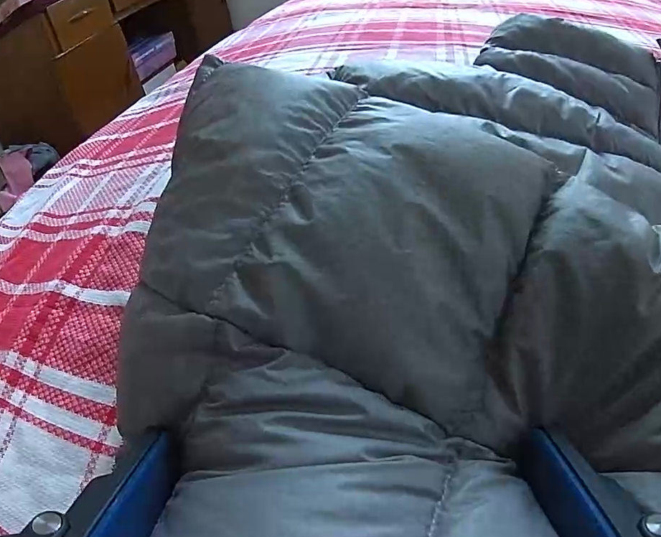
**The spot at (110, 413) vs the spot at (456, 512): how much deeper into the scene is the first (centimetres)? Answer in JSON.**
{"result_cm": 5.4}

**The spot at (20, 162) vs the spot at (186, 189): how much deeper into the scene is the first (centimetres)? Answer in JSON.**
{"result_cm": 108.3}

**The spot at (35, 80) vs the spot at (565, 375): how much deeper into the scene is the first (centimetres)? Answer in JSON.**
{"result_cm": 104.1}

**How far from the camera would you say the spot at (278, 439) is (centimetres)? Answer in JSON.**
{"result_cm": 9.6}

